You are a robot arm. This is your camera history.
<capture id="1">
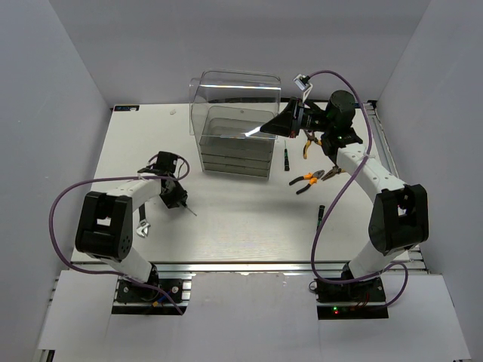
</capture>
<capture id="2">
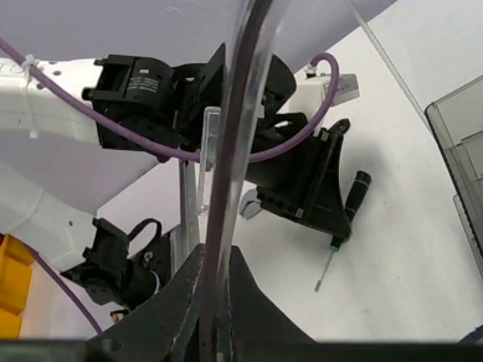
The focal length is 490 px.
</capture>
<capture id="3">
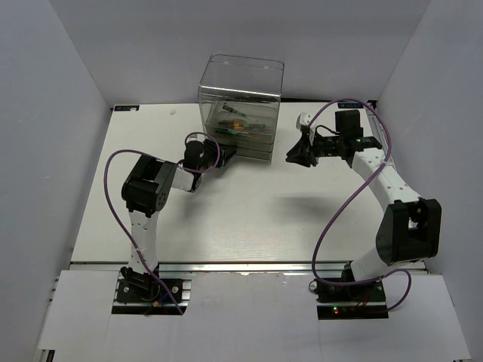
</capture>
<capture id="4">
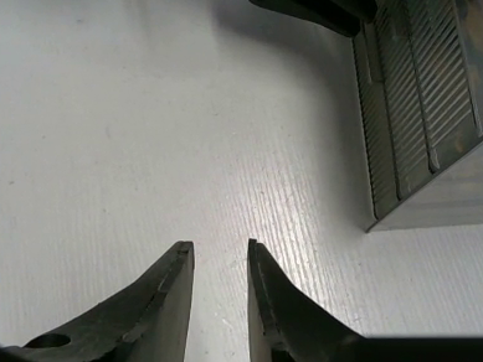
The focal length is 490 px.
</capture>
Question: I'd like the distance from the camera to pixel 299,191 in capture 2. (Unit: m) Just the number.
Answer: 0.477

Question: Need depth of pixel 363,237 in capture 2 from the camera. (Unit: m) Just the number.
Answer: 0.528

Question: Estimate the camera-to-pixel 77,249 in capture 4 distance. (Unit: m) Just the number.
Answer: 0.338

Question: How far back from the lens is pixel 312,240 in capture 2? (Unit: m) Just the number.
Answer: 0.572

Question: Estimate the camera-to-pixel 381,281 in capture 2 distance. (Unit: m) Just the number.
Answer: 0.482

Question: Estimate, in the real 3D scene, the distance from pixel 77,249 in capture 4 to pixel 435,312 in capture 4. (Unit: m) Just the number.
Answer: 0.252

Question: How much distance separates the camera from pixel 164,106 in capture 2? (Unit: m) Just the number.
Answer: 0.410

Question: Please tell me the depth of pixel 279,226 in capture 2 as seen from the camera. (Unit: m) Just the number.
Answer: 0.623

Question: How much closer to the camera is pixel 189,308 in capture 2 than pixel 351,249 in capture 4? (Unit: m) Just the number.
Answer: 0.251

